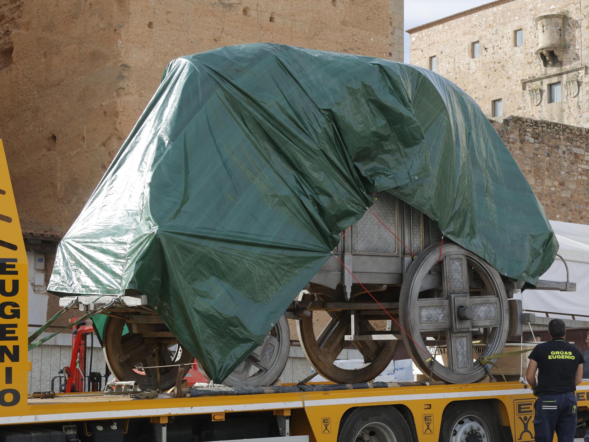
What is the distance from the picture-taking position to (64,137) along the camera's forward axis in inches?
613

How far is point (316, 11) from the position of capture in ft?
54.2

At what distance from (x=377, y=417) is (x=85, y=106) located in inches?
383

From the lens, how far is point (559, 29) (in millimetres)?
39992

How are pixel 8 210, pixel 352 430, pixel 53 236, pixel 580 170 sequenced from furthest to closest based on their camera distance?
pixel 580 170 → pixel 53 236 → pixel 352 430 → pixel 8 210

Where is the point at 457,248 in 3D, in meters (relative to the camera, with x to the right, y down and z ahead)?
(1.51, 0.25, 8.10)

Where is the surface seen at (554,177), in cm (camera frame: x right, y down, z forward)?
(727, -122, 2445)

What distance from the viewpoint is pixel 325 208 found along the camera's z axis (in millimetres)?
7100

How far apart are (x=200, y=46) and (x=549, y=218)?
13179mm

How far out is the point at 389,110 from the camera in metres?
7.51

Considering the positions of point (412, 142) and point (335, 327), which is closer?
point (412, 142)

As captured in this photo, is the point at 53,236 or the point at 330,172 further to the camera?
the point at 53,236

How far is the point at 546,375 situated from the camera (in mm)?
7474

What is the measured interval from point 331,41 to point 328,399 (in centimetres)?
1087

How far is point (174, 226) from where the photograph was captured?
6.19m

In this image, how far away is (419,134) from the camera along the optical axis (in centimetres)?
760

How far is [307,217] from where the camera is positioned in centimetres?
698

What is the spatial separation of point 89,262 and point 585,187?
21197mm

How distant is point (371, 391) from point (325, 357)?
1922 millimetres

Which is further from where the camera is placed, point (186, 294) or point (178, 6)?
point (178, 6)

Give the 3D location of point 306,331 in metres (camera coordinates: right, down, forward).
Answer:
(0.12, 1.12, 8.92)

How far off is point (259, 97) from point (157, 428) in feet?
8.70

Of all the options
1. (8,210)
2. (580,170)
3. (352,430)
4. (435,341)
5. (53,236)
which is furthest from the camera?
(580,170)
